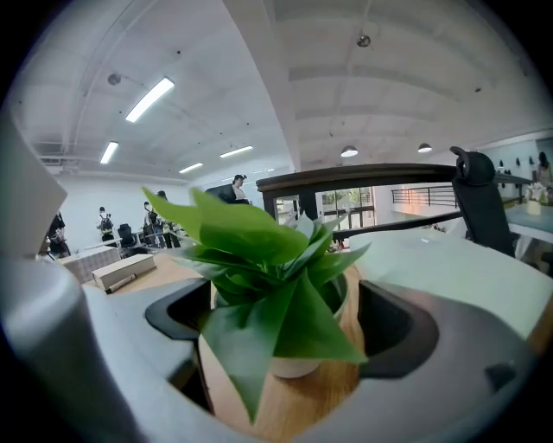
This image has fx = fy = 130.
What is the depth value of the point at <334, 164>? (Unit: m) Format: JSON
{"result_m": 6.82}

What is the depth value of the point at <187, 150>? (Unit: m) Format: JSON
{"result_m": 4.29}

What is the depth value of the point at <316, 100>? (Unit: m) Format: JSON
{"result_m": 2.70}

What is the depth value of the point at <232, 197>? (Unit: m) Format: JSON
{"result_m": 1.15}

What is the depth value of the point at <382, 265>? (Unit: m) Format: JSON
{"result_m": 0.17}

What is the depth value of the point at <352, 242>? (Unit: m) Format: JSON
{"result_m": 0.28}

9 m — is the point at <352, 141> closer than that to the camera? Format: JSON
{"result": true}

